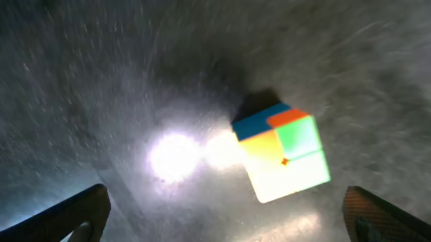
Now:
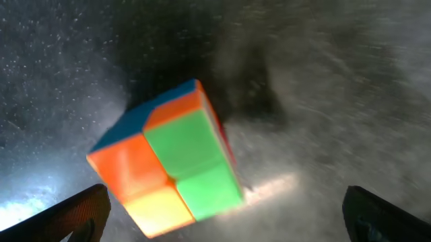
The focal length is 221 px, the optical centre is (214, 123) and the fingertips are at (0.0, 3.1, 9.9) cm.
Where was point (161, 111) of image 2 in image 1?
[279, 118]
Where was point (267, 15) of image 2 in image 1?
[331, 63]
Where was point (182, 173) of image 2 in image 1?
[293, 157]
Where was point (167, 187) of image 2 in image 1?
[282, 165]
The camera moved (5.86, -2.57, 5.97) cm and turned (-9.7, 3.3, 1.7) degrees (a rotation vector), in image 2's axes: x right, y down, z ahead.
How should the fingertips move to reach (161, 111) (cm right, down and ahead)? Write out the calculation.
Same point in image 1: (279, 118)
Lens distortion: small
Without the rotation = (279, 118) rotated by (9.7, -3.3, -1.7) degrees = (266, 79)
Parallax in x = 266 − 161 = 105 px
Pixels from centre = 266 − 214 = 52 px
Depth = (focal length × move right − pixels from centre × move ahead) ÷ parallax = (221 × 5.86 − 52 × 5.97) ÷ 105 = (1295.06 − 310.44) ÷ 105 = 984.62 ÷ 105 = 9.4 cm
Right of the camera = (x − centre x) × depth ÷ focal length = (161 − 214) × 9.4 ÷ 221 = -2.3 cm
Down from the camera = (y − centre y) × depth ÷ focal length = (111 − 123) × 9.4 ÷ 221 = -0.5 cm
Offset = (right, down, depth) − fingertips = (-2.3, -0.5, 9.4) − (0.0, 3.1, 9.9) = (-2.3, -3.6, -0.5) cm
Between the fingers? no
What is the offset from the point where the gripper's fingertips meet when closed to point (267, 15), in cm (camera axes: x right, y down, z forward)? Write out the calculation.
Same point in image 1: (331, 63)
Lens distortion: small
Without the rotation = (331, 63) rotated by (9.7, -3.3, -1.7) degrees = (320, 19)
Parallax in x = 320 − 267 = 53 px
Pixels from centre = 320 − 214 = 106 px
Depth = (focal length × move right − pixels from centre × move ahead) ÷ parallax = (221 × 5.86 − 106 × 5.97) ÷ 53 = (1295.06 − 632.82) ÷ 53 = 662.24 ÷ 53 = 12.5 cm
Right of the camera = (x − centre x) × depth ÷ focal length = (267 − 214) × 12.5 ÷ 221 = 3.0 cm
Down from the camera = (y − centre y) × depth ÷ focal length = (15 − 123) × 12.5 ÷ 221 = -6.1 cm
Offset = (right, down, depth) − fingertips = (3.0, -6.1, 12.5) − (0.0, 3.1, 9.9) = (3.0, -9.2, 2.6) cm
Between the fingers? no
